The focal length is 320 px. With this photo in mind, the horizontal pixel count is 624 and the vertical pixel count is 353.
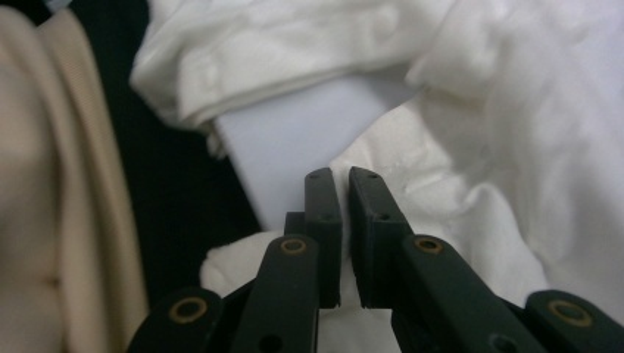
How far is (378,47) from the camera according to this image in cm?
12.1

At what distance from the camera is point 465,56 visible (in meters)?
0.11

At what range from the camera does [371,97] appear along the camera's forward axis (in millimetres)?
127

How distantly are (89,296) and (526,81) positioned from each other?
21.4cm

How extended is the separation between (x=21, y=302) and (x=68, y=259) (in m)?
0.03

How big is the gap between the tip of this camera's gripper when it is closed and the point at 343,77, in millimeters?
47

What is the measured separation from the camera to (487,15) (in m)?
0.11

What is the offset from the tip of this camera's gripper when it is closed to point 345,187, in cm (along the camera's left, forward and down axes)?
(-0.2, -0.7, -0.3)

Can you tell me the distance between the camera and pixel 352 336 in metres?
0.09

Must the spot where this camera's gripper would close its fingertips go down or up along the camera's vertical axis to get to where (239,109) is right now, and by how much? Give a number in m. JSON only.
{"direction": "up", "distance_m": 0.031}

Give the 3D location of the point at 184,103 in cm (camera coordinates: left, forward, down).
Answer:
(4.7, 11.8, -2.7)

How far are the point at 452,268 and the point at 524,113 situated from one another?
6.9 centimetres

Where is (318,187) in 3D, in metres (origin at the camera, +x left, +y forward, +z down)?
(-0.002, 0.092, 0.003)

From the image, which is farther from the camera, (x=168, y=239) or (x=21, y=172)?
(x=168, y=239)

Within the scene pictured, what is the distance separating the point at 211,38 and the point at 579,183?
13.6 centimetres

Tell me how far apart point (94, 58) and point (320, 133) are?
204 millimetres

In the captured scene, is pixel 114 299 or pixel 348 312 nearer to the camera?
pixel 348 312

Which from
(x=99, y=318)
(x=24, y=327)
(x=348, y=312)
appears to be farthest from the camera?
(x=99, y=318)

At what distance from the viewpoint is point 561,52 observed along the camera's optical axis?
106 mm

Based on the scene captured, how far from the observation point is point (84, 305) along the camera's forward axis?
0.525 ft

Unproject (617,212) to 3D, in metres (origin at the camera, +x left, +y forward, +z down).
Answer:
(-0.084, 0.087, 0.010)

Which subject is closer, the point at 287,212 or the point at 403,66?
the point at 287,212

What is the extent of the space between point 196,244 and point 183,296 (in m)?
0.14

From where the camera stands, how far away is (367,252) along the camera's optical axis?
7.8 cm

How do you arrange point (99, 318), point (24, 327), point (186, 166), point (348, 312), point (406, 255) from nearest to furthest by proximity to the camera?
point (406, 255) < point (348, 312) < point (24, 327) < point (99, 318) < point (186, 166)

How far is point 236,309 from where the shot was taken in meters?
0.06

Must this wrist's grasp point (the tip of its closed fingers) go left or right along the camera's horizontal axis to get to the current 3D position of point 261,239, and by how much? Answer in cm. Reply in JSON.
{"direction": "left", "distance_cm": 2.4}
